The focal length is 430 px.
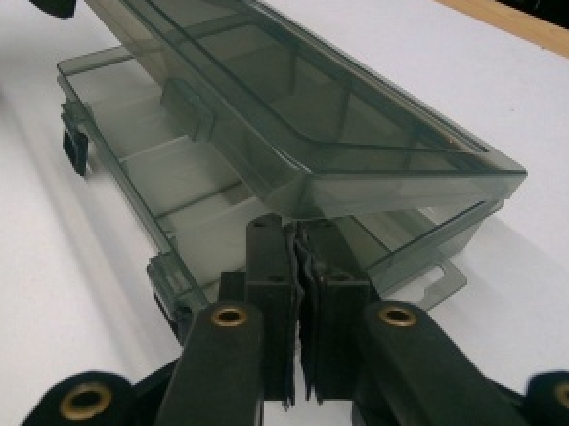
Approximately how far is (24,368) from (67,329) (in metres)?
0.020

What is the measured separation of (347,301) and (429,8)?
1.282 feet

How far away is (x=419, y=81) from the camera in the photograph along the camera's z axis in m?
0.307

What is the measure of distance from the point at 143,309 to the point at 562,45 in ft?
1.385

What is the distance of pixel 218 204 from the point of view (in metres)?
0.213

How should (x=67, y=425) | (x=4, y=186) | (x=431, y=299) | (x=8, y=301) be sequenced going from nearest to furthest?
(x=67, y=425) → (x=431, y=299) → (x=8, y=301) → (x=4, y=186)

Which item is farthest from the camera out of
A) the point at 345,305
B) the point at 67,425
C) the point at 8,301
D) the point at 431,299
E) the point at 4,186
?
the point at 4,186

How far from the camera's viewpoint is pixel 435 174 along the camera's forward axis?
0.134 meters

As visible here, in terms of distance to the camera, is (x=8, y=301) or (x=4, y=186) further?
(x=4, y=186)

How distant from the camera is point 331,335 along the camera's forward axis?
0.079 meters

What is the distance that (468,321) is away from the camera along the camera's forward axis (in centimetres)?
18.1

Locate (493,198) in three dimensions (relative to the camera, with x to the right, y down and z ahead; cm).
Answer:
(8.2, -0.6, 17.4)

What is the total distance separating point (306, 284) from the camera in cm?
8.7

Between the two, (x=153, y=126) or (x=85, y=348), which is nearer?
(x=85, y=348)

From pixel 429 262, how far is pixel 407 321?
9.4 centimetres

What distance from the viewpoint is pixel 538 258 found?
0.676 ft

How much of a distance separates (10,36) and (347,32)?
0.890ft

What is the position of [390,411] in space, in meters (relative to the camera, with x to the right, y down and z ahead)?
(0.016, 0.031, 0.067)

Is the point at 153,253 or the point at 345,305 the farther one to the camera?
the point at 153,253

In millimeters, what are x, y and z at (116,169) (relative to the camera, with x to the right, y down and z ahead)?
(-71, -19, 175)

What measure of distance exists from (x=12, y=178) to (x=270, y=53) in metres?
0.160

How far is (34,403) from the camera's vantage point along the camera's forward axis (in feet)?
0.474

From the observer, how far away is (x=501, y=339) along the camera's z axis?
0.580 feet
